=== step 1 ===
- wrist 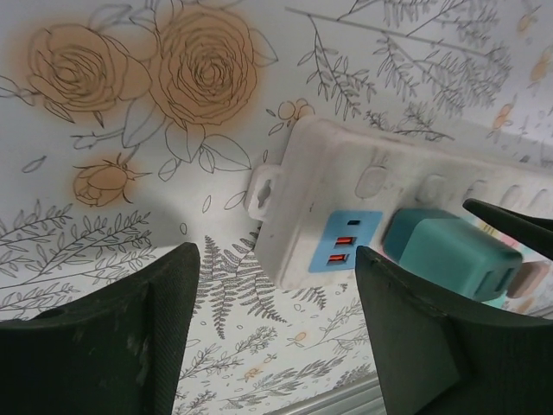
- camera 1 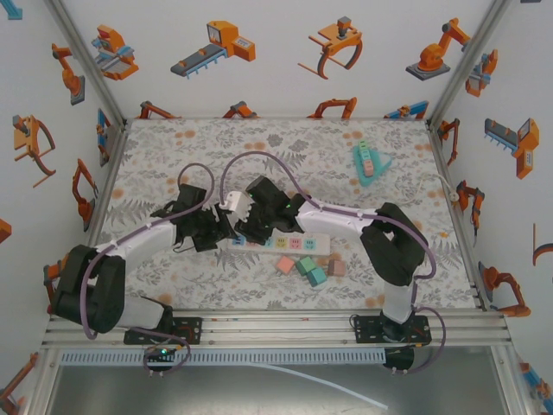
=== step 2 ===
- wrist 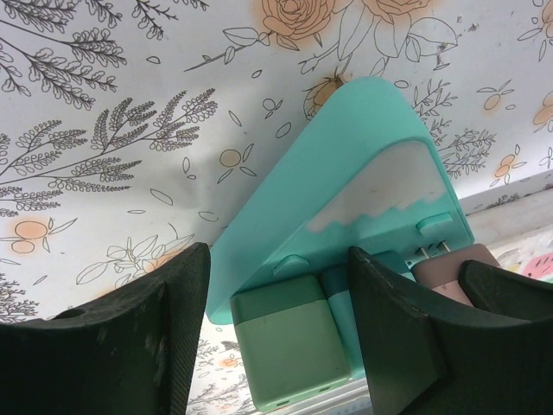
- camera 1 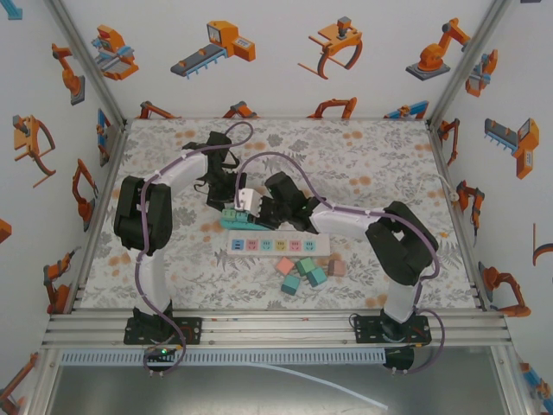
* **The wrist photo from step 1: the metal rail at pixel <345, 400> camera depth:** 34.2 cm
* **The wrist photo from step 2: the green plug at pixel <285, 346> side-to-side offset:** right by 0.4 cm
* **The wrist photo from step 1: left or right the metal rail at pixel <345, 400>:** right
